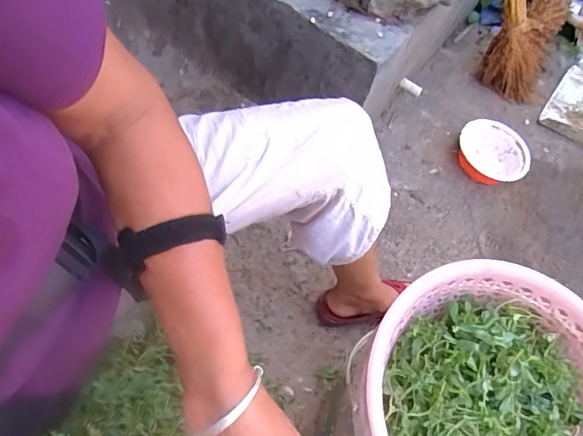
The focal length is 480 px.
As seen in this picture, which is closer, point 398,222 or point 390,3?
point 390,3

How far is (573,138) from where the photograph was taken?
1225 millimetres

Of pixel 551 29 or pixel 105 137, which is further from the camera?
pixel 551 29

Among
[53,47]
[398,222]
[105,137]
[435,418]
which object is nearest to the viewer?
[53,47]

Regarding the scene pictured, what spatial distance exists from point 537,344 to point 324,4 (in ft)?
2.148

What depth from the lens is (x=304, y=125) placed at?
0.563 metres

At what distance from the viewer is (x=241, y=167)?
55.0 cm

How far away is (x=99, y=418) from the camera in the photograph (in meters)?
0.703

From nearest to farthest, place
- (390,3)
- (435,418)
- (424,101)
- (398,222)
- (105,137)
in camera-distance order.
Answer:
(105,137)
(435,418)
(390,3)
(398,222)
(424,101)

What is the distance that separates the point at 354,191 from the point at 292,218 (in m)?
0.105

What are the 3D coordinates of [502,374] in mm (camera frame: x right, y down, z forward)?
(244, 181, 559)

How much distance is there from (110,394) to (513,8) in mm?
1128

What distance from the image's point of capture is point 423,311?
1.998ft

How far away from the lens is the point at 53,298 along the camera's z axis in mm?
335

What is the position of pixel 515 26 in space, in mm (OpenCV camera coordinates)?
(527, -451, 1138)

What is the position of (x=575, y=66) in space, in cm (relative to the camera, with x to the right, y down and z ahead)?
(79.0, -42.1, 134.4)

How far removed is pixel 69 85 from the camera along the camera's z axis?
286 mm

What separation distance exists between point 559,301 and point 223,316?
17.52 inches

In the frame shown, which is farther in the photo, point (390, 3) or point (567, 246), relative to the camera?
point (567, 246)

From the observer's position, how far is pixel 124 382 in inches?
28.83

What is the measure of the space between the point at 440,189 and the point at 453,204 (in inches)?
1.83

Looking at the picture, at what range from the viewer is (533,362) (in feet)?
1.875

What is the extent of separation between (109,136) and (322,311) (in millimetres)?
646
